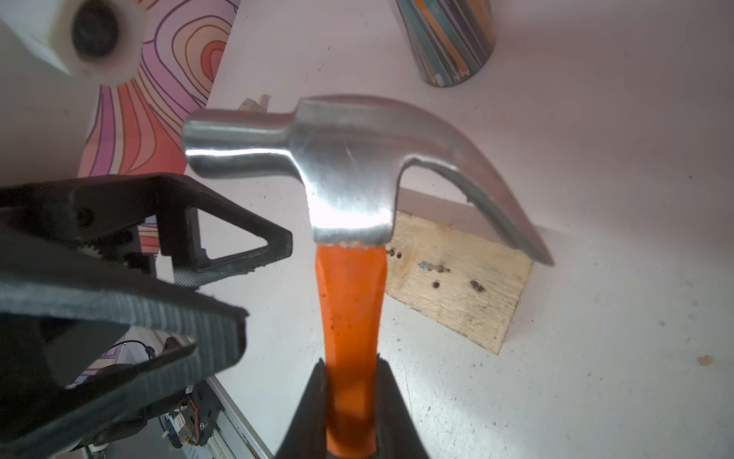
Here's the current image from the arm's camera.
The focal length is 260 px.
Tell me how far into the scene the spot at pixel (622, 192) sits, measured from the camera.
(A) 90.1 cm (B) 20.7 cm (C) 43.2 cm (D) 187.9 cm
B
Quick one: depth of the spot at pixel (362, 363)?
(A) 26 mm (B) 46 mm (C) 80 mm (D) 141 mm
C
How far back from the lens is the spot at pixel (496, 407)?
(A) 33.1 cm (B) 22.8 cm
B
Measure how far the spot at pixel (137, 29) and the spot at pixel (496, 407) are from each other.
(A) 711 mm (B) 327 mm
B
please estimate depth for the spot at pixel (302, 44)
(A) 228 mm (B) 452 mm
B
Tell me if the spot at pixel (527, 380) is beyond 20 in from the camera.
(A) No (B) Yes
A
